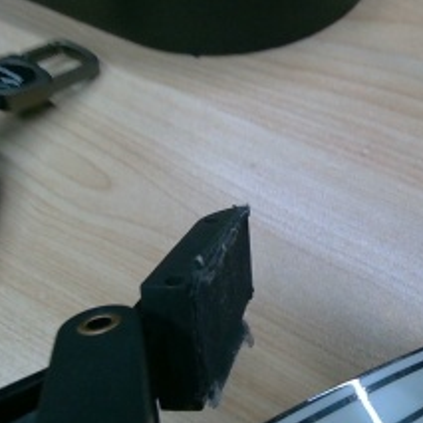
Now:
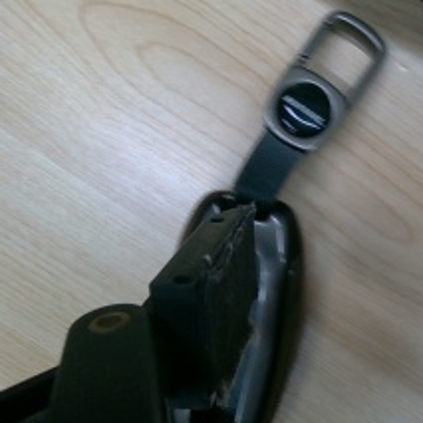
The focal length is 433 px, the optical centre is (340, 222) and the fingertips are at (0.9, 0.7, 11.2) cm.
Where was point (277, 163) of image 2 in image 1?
out of view
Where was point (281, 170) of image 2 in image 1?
out of view
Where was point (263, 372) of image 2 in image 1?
out of view
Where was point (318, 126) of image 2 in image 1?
[20, 84]
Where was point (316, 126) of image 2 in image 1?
[19, 84]
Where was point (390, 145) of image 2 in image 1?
[98, 122]
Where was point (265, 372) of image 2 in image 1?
out of view
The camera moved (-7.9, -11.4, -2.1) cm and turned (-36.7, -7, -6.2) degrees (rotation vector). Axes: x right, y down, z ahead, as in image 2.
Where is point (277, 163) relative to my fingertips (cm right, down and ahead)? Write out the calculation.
Same point in image 1: out of view, so can't triangulate
Depth ≈ 12.0 cm
Right of the camera = (x - centre x) · depth / focal length = (277 - 340) · 12.0 / 433 = -1.7 cm
Down from the camera = (y - centre y) · depth / focal length = (163 - 222) · 12.0 / 433 = -1.6 cm
Offset = (right, down, depth) - fingertips = (-1.7, -1.6, 12.0) - (0.9, 0.7, 11.2) = (-2.6, -2.3, 0.8) cm
If I closed now, would that point be between the fingertips? no
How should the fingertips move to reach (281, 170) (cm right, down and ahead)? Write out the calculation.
Same point in image 1: out of view, so can't triangulate
Depth ≈ 12.0 cm
Right of the camera = (x - centre x) · depth / focal length = (281 - 340) · 12.0 / 433 = -1.6 cm
Down from the camera = (y - centre y) · depth / focal length = (170 - 222) · 12.0 / 433 = -1.4 cm
Offset = (right, down, depth) - fingertips = (-1.6, -1.4, 12.0) - (0.9, 0.7, 11.2) = (-2.5, -2.1, 0.8) cm
If I closed now, would that point be between the fingertips? maybe
